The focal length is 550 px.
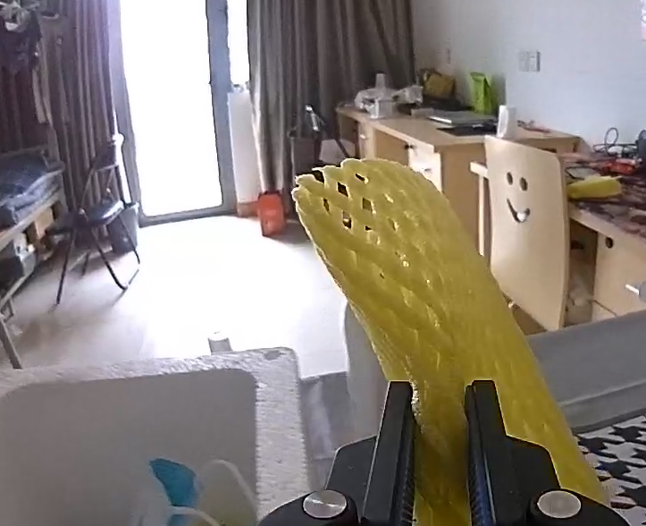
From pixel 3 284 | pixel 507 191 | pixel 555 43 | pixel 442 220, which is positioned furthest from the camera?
pixel 3 284

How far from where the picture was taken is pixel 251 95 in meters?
3.62

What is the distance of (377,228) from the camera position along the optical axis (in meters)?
0.13

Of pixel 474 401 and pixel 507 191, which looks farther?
pixel 507 191

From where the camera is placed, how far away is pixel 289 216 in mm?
3621

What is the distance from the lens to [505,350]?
130 mm

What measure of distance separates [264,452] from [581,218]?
0.96 meters

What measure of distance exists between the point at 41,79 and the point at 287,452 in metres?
3.47

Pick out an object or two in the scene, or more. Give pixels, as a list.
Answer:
- yellow foam net sleeve [426,294]

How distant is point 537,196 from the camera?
1.10 meters

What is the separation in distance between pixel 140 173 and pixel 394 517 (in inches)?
158.07

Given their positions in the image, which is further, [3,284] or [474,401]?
[3,284]

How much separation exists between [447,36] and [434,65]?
11.45 inches

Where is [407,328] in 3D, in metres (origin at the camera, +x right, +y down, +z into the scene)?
(0.018, 0.014, 0.117)

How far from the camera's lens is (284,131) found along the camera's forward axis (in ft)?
11.94

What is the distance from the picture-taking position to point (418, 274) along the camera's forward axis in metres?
0.13

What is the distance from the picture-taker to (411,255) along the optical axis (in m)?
0.13

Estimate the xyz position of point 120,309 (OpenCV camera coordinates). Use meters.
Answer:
(-1.012, 0.227, 2.594)
